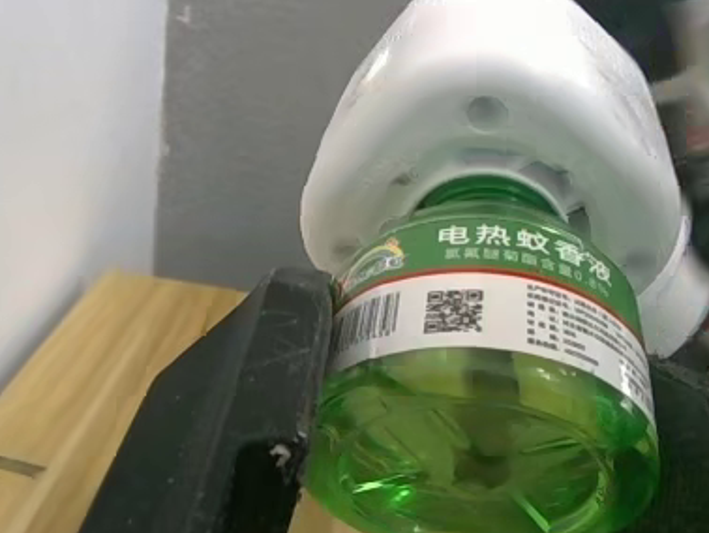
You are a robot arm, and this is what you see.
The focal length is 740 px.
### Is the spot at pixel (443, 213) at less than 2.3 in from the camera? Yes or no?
no

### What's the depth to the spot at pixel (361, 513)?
3.6 in

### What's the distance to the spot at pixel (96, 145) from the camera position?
19.6 in

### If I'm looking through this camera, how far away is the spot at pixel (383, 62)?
4.3 in

